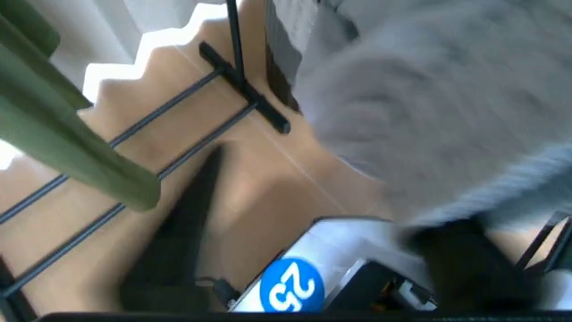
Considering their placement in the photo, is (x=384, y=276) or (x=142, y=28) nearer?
(x=384, y=276)

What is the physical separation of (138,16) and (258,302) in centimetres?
70.3

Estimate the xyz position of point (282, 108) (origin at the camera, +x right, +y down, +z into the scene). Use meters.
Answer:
(-0.001, -0.144, 0.825)

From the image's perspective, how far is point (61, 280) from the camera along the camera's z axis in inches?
23.82

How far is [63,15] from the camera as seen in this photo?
22.73 inches

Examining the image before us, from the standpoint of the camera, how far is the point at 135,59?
787 mm

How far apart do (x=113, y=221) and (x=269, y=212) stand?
36.2 cm

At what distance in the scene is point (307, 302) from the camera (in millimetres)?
422

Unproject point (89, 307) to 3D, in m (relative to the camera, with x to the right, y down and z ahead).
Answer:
(-0.411, 0.316, 0.604)

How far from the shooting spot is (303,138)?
2.656ft

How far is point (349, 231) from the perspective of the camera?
1.517 feet

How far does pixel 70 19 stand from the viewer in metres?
0.591

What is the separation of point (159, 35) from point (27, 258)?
621 mm

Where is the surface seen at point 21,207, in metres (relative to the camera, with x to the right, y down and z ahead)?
(-0.592, 0.110, 0.643)

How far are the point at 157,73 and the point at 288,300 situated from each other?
0.695 meters

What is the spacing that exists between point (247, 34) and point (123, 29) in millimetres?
348

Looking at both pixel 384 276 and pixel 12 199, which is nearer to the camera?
pixel 384 276

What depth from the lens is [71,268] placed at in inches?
24.18

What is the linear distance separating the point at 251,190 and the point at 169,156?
0.224 metres

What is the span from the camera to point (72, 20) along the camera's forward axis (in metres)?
0.595

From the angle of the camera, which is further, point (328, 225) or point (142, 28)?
point (142, 28)
